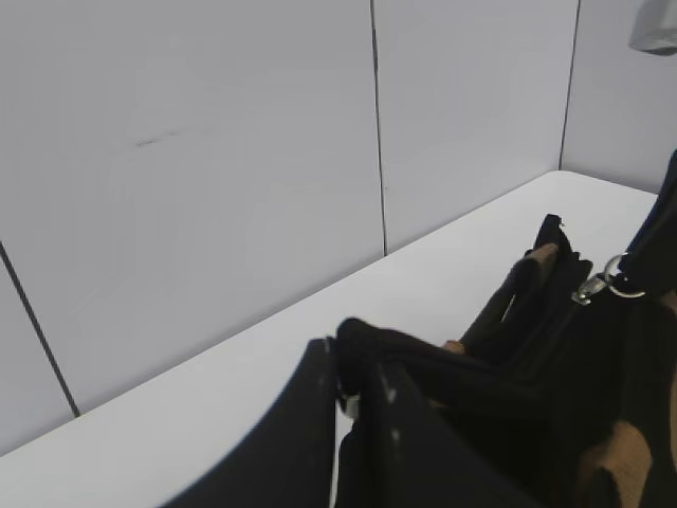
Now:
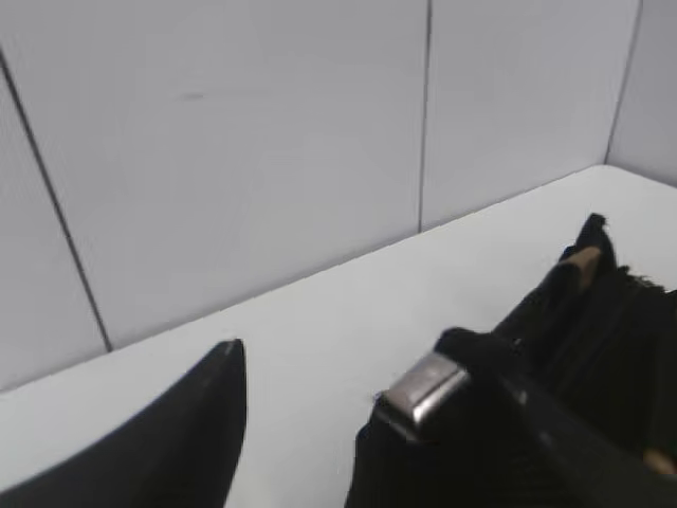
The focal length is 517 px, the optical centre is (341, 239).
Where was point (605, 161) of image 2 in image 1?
[559, 166]
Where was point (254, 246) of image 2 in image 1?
[219, 288]
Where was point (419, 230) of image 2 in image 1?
[385, 253]
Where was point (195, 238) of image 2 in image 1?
[156, 288]
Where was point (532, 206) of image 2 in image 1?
[493, 218]
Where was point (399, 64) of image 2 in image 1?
[344, 94]
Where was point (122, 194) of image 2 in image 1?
[75, 252]
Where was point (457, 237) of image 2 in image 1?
[423, 256]
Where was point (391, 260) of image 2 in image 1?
[361, 286]
